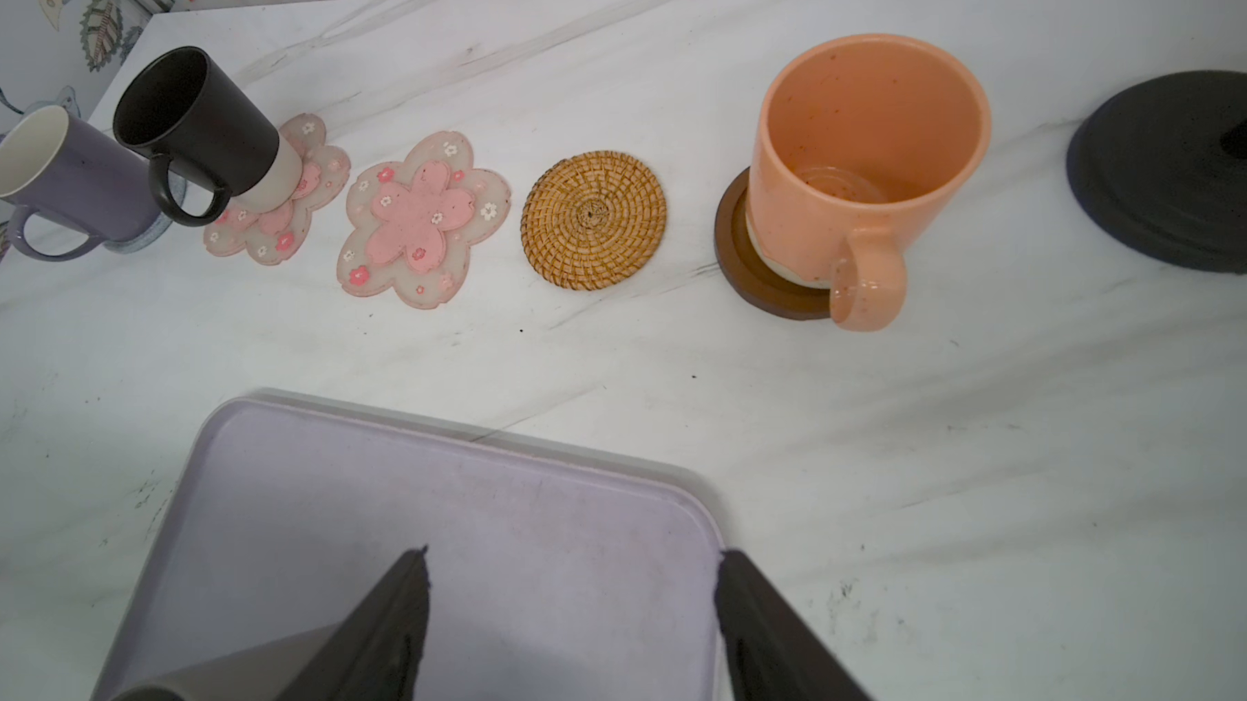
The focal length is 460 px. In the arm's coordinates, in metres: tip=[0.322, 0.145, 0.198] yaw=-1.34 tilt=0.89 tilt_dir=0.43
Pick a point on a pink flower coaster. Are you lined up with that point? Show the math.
Pink flower coaster: pixel (428, 203)
Where the gripper would land if lowered vertically: (650, 555)
Offset right in the image ≈ -0.167 m
Offset up in the image ≈ 0.243 m
Image right, in the arm's axes = (cos(yaw), sin(yaw)) = (cos(-1.34), sin(-1.34)) = (0.229, -0.973)
Image up, in the arm's axes = (-sin(yaw), cos(yaw)) = (0.973, 0.229)
Move = offset right × image right + offset up × image up = -0.167 × (0.229, -0.973) + 0.243 × (0.973, 0.229) = (0.198, 0.218) m
New position = tip + move = (0.322, 0.145) + (0.198, 0.218) = (0.520, 0.363) m
Distance to move = √(0.198² + 0.218²) = 0.294 m
Lined up (within 0.02 m)? 0.294 ≥ 0.02, so no
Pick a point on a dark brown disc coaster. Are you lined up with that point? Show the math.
Dark brown disc coaster: pixel (790, 300)
Where the gripper would land if lowered vertically: (650, 555)
Offset right in the image ≈ 0.092 m
Offset up in the image ≈ 0.132 m
Image right, in the arm's axes = (cos(yaw), sin(yaw)) = (cos(-1.34), sin(-1.34)) = (0.229, -0.973)
Image up, in the arm's axes = (-sin(yaw), cos(yaw)) = (0.973, 0.229)
Move = offset right × image right + offset up × image up = 0.092 × (0.229, -0.973) + 0.132 × (0.973, 0.229) = (0.150, -0.059) m
New position = tip + move = (0.322, 0.145) + (0.150, -0.059) = (0.472, 0.086) m
Distance to move = √(0.150² + (-0.059)²) = 0.161 m
Lined up (within 0.02 m)? 0.161 ≥ 0.02, so no
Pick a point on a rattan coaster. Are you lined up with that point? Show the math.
Rattan coaster: pixel (597, 212)
Where the gripper would land if lowered vertically: (650, 555)
Offset right in the image ≈ -0.025 m
Offset up in the image ≈ 0.211 m
Image right, in the arm's axes = (cos(yaw), sin(yaw)) = (cos(-1.34), sin(-1.34)) = (0.229, -0.973)
Image up, in the arm's axes = (-sin(yaw), cos(yaw)) = (0.973, 0.229)
Move = offset right × image right + offset up × image up = -0.025 × (0.229, -0.973) + 0.211 × (0.973, 0.229) = (0.200, 0.073) m
New position = tip + move = (0.322, 0.145) + (0.200, 0.073) = (0.522, 0.218) m
Distance to move = √(0.200² + 0.073²) = 0.213 m
Lined up (within 0.02 m)? 0.213 ≥ 0.02, so no
